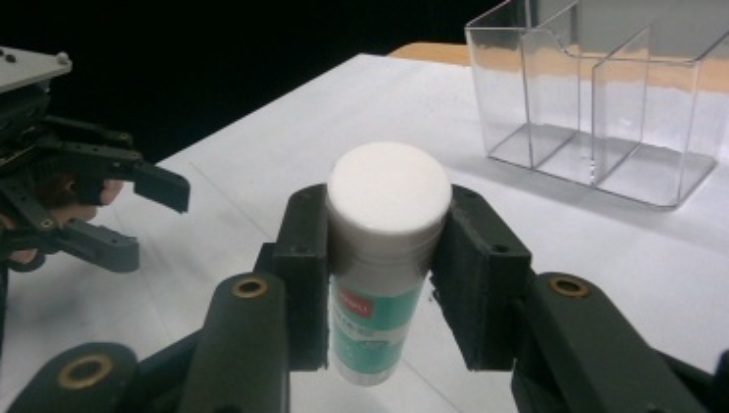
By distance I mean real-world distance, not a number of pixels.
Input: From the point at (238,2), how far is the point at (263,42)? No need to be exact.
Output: 0.10 m
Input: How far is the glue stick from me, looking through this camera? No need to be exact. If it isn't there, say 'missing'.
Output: 0.09 m
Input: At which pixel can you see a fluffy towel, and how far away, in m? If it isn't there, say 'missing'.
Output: missing
